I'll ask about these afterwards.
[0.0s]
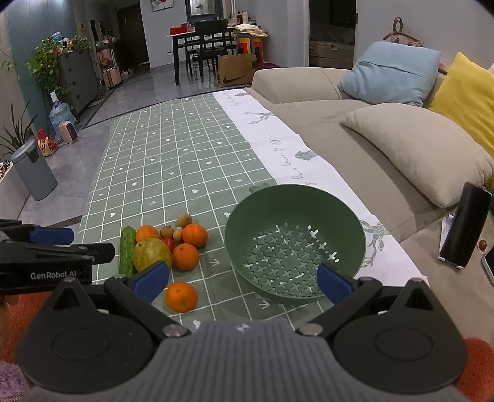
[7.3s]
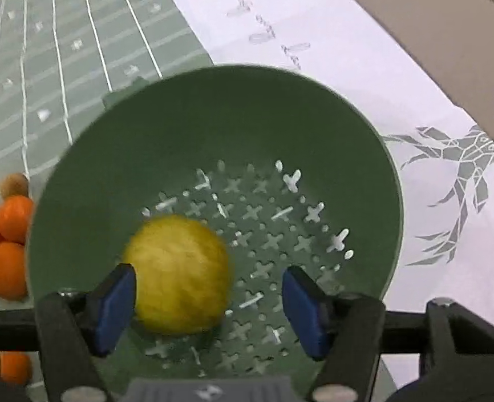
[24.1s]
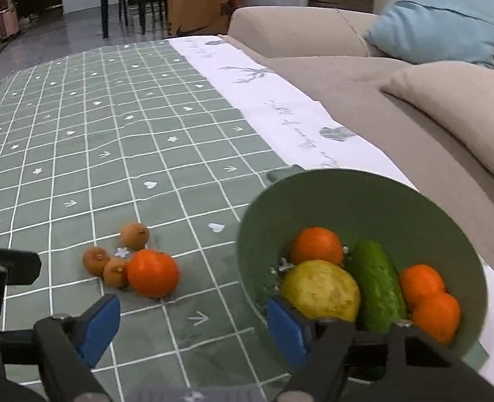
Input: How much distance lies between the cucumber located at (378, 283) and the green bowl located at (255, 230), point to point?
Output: approx. 0.11 m
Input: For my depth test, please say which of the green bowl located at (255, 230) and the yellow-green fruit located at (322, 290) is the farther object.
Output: the green bowl
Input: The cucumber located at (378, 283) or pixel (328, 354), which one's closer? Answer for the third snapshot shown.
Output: pixel (328, 354)
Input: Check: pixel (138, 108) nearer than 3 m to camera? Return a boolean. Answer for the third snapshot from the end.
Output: true
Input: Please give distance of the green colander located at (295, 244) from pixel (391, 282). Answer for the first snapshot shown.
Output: approx. 0.19 m
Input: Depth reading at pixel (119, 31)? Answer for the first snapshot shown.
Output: approx. 3.66 m
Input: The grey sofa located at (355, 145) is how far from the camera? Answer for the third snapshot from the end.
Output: approx. 0.59 m
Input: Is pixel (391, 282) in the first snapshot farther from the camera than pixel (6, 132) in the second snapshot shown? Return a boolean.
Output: false
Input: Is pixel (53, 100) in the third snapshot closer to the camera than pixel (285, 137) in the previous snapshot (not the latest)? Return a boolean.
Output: false
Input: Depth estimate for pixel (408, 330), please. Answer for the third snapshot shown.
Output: approx. 0.08 m
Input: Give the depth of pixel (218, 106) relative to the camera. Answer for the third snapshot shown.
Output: approx. 0.57 m
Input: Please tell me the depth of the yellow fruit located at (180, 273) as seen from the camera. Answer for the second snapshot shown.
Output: approx. 0.22 m
